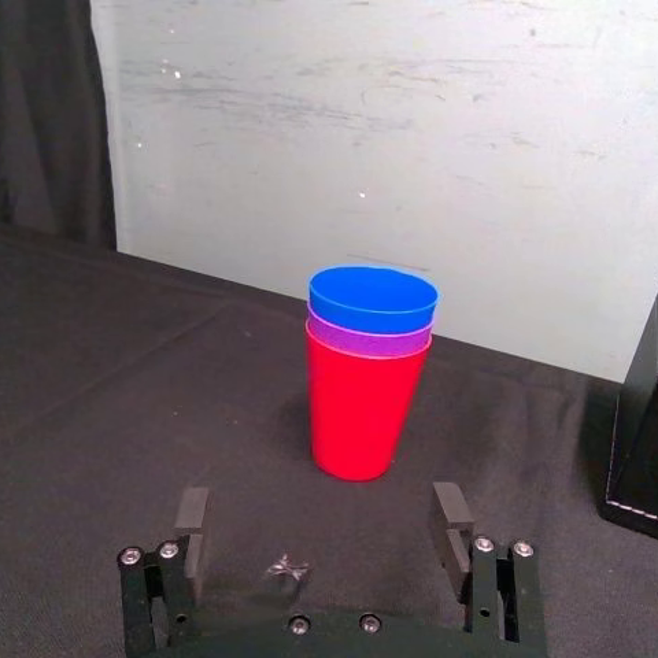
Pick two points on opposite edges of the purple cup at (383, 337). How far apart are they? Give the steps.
Actual size ≈ 5.7 cm
Edge pixels: (307, 326), (425, 344)
Apparent size = √((425 − 307)² + (344 − 326)²) = 119 px
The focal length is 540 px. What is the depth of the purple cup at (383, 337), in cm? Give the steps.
Distance from the camera = focal length × actual size / apparent size = 540 × 5.7 / 119 = 25.9 cm
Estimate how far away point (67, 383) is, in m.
0.364
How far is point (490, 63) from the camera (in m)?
0.619
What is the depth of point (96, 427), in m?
0.322
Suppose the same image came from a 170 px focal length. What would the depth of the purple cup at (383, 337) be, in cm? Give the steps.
Distance from the camera = focal length × actual size / apparent size = 170 × 5.7 / 119 = 8.1 cm
